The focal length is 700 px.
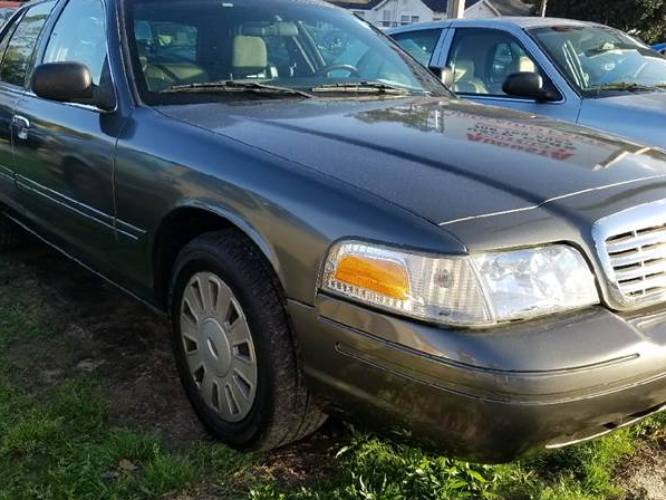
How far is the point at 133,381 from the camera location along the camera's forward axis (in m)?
3.03

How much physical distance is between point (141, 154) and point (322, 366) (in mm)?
1176

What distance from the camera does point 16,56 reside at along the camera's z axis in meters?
4.15

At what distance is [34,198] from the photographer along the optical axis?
3.63 m

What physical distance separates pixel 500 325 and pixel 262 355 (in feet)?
2.50

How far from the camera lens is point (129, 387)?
297 centimetres

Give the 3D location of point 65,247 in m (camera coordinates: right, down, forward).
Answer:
(-1.32, -0.01, 3.47)

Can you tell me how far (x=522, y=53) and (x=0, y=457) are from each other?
13.5 feet

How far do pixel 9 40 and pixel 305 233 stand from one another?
3.28m

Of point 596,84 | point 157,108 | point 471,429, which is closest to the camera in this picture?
point 471,429

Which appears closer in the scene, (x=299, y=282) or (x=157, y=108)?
(x=299, y=282)

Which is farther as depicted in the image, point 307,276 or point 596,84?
point 596,84

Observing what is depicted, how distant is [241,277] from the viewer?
218cm

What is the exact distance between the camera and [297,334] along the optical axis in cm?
204

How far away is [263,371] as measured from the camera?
2168 mm

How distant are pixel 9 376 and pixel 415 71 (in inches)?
93.9

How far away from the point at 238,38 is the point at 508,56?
8.55ft

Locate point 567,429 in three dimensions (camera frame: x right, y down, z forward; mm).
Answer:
(610, 466, 1794)

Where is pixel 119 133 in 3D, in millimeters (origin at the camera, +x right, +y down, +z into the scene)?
(-837, -458, 2779)

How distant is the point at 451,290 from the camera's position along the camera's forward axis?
5.76 feet

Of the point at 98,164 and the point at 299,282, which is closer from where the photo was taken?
the point at 299,282

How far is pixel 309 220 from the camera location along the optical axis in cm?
198

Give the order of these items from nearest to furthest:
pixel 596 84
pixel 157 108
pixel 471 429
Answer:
pixel 471 429
pixel 157 108
pixel 596 84
